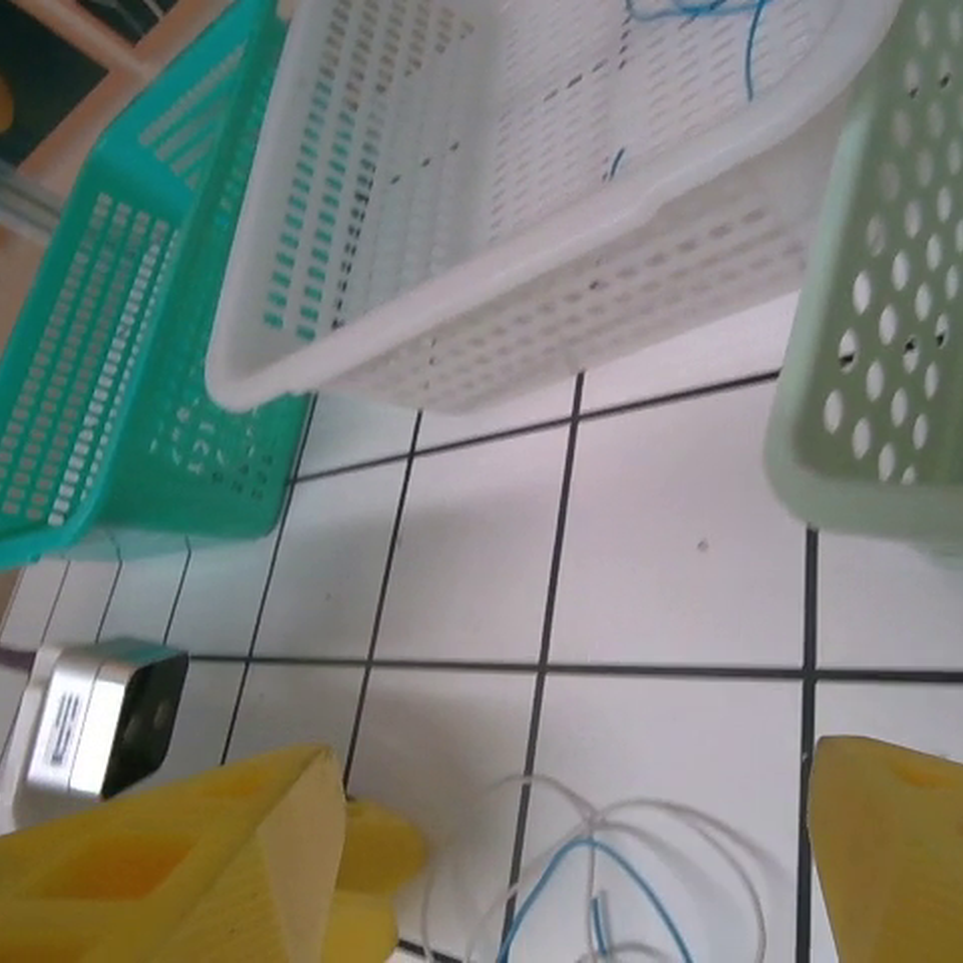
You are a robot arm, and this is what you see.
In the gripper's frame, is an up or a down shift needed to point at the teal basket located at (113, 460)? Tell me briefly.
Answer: Move down.
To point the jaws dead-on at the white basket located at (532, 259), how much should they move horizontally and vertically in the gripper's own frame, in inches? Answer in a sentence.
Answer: 0.3 in to the left and 1.4 in up should do it.
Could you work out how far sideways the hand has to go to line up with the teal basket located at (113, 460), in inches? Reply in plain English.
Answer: For the teal basket located at (113, 460): 7.7 in to the left.
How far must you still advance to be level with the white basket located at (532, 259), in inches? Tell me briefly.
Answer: Roughly 5.4 in.
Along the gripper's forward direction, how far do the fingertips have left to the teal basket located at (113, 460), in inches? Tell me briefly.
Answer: The teal basket located at (113, 460) is 9.5 in ahead.
